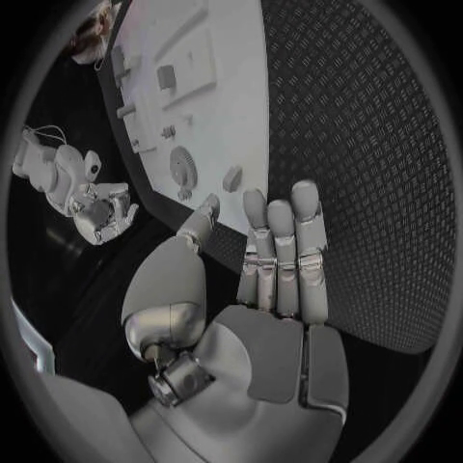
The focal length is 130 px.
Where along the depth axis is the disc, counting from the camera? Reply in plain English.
About 18.0 centimeters.
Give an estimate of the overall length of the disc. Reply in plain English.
Around 7.4 centimeters, longest side.
